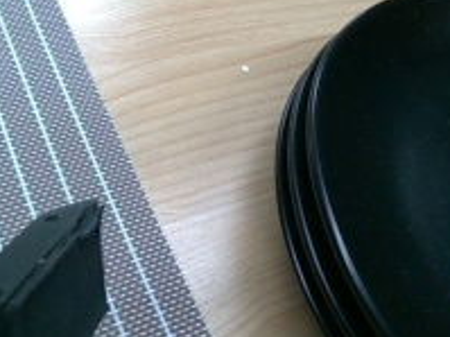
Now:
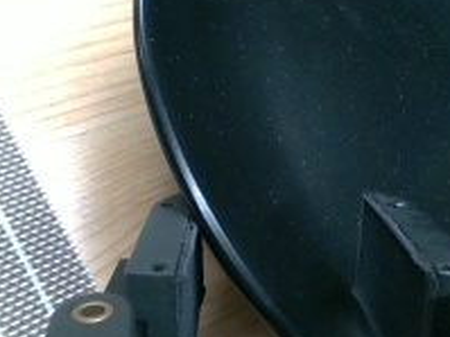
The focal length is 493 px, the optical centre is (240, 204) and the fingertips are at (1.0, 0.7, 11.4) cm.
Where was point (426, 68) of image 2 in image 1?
out of view
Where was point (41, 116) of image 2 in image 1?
[174, 206]
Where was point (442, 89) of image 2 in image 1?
out of view
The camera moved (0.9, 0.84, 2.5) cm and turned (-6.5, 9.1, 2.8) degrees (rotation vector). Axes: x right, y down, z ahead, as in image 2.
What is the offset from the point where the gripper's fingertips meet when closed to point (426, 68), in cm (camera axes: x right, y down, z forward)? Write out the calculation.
Same point in image 1: out of view, so can't triangulate
Estimated depth ~ 18.6 cm
Right of the camera = (x - centre x) * depth / focal length = (426 - 240) * 18.6 / 493 = 7.0 cm
Down from the camera = (y - centre y) * depth / focal length = (68 - 204) * 18.6 / 493 = -5.1 cm
From the fingertips = (right, down, depth) - fingertips = (7.0, -5.1, 18.6) - (1.0, 0.7, 11.4) = (6.0, -5.8, 7.2) cm
Between the fingers? no
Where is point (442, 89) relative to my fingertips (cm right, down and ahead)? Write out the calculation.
Same point in image 1: out of view, so can't triangulate
Estimated depth ~ 18.5 cm
Right of the camera = (x - centre x) * depth / focal length = (442 - 240) * 18.5 / 493 = 7.6 cm
Down from the camera = (y - centre y) * depth / focal length = (89 - 204) * 18.5 / 493 = -4.3 cm
From the fingertips = (right, down, depth) - fingertips = (7.6, -4.3, 18.5) - (1.0, 0.7, 11.4) = (6.6, -5.0, 7.1) cm
Between the fingers? no
